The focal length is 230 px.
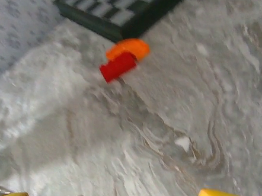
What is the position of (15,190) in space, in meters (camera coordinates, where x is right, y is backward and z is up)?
(-0.192, -0.358, -0.154)

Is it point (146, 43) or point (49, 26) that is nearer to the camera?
point (146, 43)

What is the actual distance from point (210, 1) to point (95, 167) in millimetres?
390

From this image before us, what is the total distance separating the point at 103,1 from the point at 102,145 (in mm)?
371

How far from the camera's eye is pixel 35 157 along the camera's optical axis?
0.39 m

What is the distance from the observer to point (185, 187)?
277mm

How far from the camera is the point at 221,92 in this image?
344 millimetres

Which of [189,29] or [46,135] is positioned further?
[189,29]

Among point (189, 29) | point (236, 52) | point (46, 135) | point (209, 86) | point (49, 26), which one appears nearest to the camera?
point (209, 86)

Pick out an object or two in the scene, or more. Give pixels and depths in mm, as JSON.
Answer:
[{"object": "orange-red block", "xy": [122, 60], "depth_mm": 435}, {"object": "black-and-white checkerboard", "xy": [122, 2], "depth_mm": 525}]

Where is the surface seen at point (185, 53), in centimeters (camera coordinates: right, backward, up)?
(9.5, -41.9, 7.7)

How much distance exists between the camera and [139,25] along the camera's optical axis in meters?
0.48

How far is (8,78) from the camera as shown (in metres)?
0.59

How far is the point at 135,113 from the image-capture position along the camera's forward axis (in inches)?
14.69

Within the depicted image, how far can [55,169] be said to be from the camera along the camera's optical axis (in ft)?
1.18

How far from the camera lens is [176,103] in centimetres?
35.8

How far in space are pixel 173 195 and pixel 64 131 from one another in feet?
0.73

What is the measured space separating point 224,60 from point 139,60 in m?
0.15
